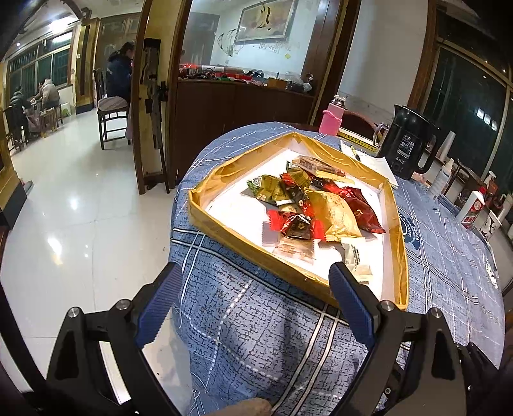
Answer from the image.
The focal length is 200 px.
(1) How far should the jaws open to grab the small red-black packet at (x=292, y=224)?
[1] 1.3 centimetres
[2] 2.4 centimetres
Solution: [2] 2.4 centimetres
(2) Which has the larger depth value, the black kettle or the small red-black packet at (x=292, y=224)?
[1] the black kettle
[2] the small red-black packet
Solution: [1] the black kettle
